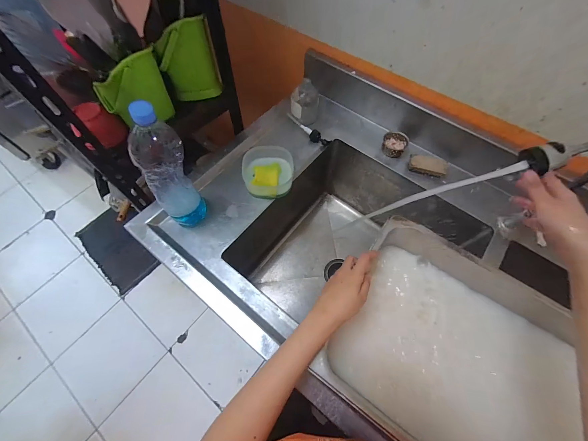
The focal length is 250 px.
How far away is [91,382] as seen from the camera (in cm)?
115.9

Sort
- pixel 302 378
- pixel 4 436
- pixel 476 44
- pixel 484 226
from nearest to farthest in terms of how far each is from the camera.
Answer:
pixel 302 378
pixel 476 44
pixel 484 226
pixel 4 436

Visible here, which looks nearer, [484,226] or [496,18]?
[496,18]

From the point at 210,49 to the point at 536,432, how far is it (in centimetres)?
95.0

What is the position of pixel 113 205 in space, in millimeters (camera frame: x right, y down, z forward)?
(-993, -83, 1394)

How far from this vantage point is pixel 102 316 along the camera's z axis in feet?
4.221

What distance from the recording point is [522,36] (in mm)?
485

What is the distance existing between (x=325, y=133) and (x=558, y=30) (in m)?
0.504

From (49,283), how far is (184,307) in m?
0.726

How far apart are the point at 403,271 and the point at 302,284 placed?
0.419 meters

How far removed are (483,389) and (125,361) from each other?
1412mm

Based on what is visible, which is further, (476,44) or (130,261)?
(130,261)

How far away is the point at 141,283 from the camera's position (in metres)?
1.368

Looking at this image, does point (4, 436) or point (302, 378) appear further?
point (4, 436)

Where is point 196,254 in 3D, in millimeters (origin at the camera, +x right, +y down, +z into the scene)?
(-226, 79, 589)

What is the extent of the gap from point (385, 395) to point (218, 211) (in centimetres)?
52.8

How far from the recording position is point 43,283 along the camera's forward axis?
4.388 ft

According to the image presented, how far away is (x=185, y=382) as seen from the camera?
1173 millimetres

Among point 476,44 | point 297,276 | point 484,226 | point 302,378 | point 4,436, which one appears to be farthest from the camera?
point 4,436

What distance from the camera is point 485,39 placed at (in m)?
0.530

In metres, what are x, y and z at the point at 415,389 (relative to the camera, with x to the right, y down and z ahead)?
(0.208, 0.289, 0.434)

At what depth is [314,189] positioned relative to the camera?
0.978 m

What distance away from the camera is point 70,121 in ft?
1.456
